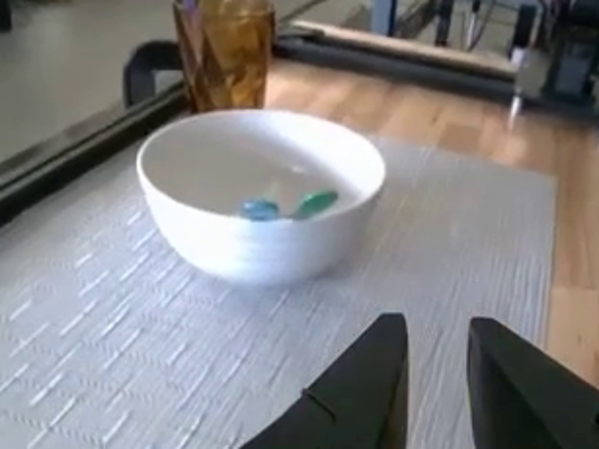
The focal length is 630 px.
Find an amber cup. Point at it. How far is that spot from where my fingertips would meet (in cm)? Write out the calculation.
Where the fingertips would meet: at (450, 350), depth ≈ 11.0 cm
Amber cup: at (225, 49), depth ≈ 56.7 cm
Forward = object depth − fingertip depth = 56.7 − 11.0 = 45.7 cm
Right of the fingertips ≈ -16.0 cm
Down from the fingertips ≈ -18.9 cm
Distance = √(forward² + right² + down²) = √(45.7² + (-16.0)² + (-18.9)²) = 52.0 cm
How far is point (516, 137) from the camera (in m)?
0.655
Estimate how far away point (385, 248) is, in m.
0.449
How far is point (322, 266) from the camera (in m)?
0.385
